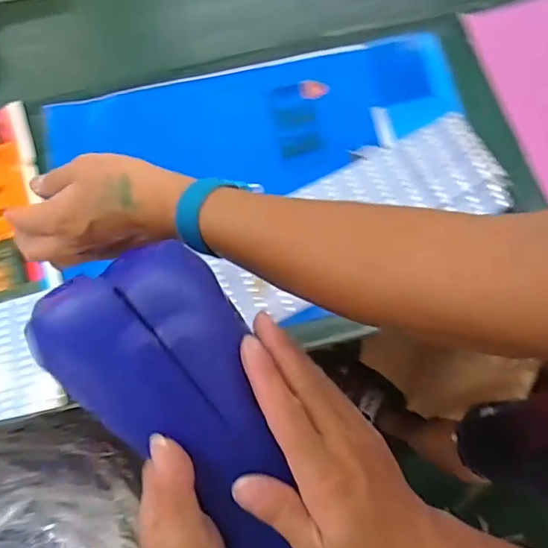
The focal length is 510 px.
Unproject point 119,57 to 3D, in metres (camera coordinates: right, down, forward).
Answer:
(-0.216, -0.302, 0.720)

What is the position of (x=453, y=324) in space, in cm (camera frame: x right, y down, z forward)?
(9.3, 2.6, 26.8)

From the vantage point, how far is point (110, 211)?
0.365 metres

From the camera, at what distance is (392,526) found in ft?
0.861

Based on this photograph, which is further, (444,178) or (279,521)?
(444,178)

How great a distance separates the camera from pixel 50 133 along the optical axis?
2.120 feet

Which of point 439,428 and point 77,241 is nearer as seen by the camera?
point 77,241

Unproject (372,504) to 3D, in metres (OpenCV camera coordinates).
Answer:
(0.050, 0.118, 0.262)

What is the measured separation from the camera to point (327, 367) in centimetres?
123.8

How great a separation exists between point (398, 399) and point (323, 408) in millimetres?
850

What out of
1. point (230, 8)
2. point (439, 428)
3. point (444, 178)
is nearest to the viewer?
point (444, 178)

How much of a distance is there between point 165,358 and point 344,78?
1.768 feet

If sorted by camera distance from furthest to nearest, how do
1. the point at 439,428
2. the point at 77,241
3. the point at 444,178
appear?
the point at 439,428 > the point at 444,178 > the point at 77,241

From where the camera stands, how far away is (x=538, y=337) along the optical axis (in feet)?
0.780

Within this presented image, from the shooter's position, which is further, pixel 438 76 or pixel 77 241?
pixel 438 76

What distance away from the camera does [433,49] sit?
2.146ft

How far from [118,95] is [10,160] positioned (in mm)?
159

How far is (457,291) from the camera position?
266 mm

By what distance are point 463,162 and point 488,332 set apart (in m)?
0.412

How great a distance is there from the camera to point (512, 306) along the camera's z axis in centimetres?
24.6

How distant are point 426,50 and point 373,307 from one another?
0.487 m

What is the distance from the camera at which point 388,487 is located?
27.4 centimetres

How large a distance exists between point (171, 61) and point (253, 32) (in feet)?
0.400
